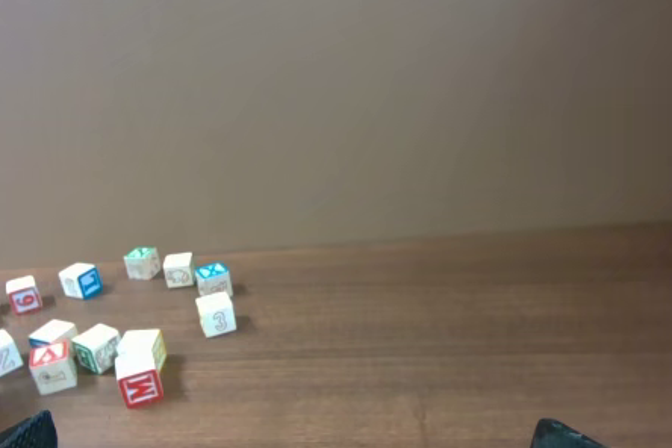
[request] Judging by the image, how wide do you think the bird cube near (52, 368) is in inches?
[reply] 1.3 inches
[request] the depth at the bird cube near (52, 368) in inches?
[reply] 15.9 inches
